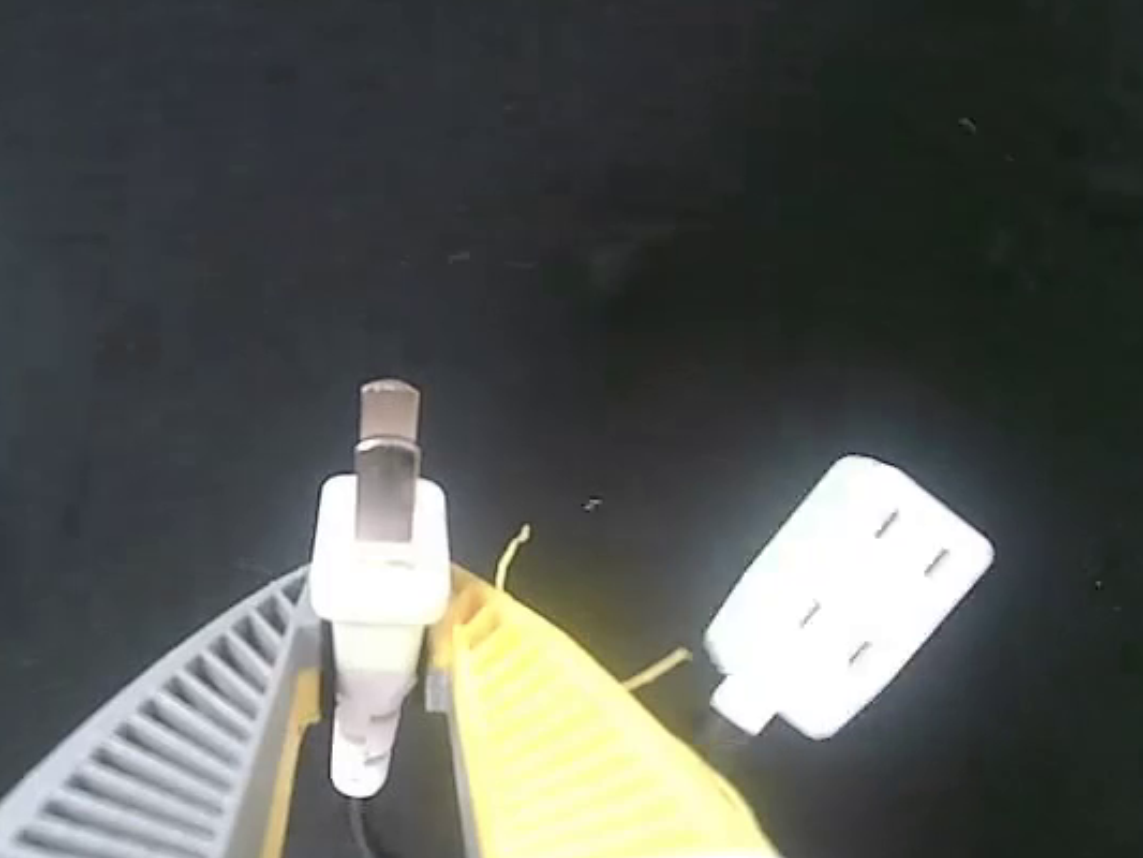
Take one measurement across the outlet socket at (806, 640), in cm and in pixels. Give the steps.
Actual size ~ 5.9 cm
Opposite edges: (736, 726), (929, 494)
Apparent size = sqrt((929 - 736)**2 + (726 - 494)**2) = 302 px
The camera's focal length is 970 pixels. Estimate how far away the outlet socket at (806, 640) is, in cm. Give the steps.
Distance = focal length * actual size / apparent size = 970 * 5.9 / 302 = 19.0 cm
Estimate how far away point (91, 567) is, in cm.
20.1
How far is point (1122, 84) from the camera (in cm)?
19.5
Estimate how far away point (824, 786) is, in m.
0.20
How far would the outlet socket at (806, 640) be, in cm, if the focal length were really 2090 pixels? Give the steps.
Distance = focal length * actual size / apparent size = 2090 * 5.9 / 302 = 40.8 cm
